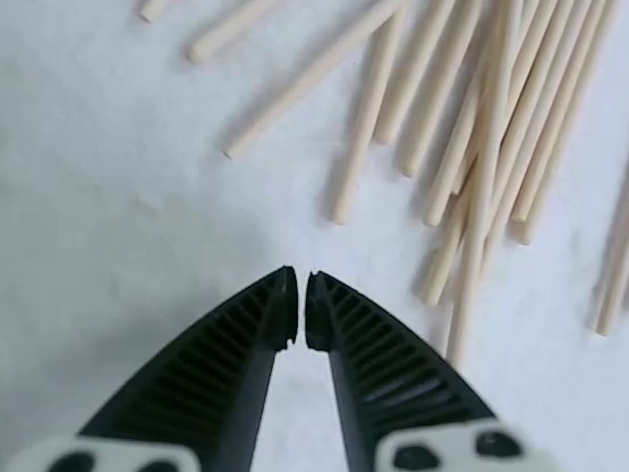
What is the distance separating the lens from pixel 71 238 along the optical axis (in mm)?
137

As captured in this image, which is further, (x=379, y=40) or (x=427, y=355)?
(x=379, y=40)

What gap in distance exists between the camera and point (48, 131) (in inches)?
5.33

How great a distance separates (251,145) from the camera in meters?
0.151

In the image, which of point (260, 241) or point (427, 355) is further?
point (260, 241)

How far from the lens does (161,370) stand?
0.097 m

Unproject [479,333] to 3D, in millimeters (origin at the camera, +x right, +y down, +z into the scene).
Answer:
(57, 33, 177)

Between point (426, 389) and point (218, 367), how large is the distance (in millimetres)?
39

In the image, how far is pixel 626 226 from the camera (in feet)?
0.636

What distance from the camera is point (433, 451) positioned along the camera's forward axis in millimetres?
77

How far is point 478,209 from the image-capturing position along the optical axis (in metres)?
0.166

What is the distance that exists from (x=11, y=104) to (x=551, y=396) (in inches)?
7.63

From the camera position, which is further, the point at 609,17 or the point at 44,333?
the point at 609,17

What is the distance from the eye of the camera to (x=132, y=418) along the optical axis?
8.7cm

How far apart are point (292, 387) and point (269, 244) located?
0.044 meters

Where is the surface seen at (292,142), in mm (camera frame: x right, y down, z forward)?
(-7, -28, 155)

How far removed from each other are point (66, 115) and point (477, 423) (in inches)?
4.83

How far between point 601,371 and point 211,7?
18.5 cm

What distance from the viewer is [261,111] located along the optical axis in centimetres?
15.2

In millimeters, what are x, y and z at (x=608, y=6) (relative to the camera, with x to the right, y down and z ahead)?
(107, -83, 184)

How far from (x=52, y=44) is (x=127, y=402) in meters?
0.098
